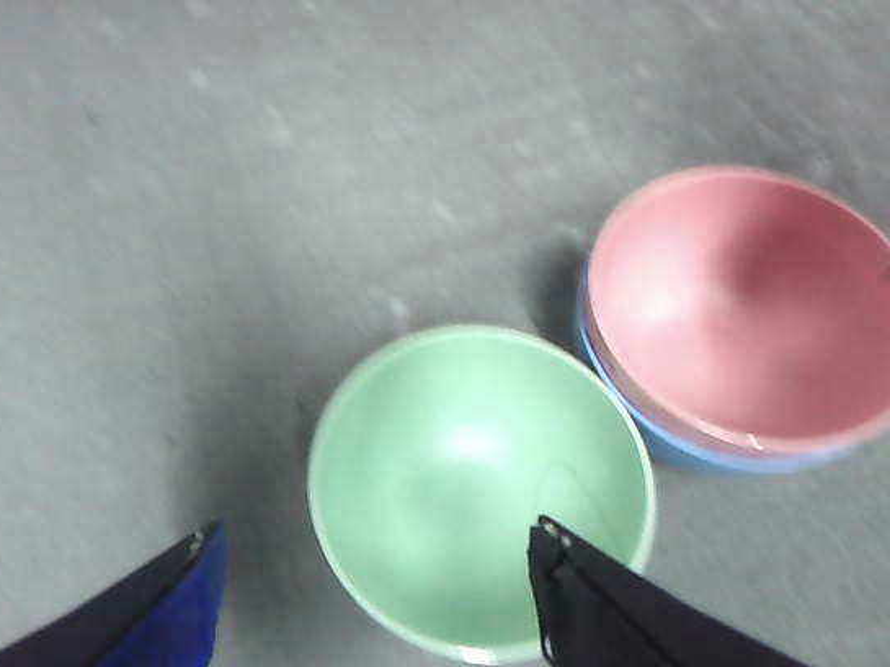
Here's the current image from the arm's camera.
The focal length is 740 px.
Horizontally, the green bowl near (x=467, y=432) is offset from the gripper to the right.
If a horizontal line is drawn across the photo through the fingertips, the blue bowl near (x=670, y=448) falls above it.
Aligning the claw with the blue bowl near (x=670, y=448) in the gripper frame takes 14 cm right and 7 cm down.
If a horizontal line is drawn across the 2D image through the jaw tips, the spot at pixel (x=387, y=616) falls below it.
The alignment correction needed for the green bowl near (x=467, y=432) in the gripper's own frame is 5 cm right and 9 cm down.
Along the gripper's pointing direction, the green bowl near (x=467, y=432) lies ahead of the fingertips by 25 cm.
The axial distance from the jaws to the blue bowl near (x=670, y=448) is 20 cm.
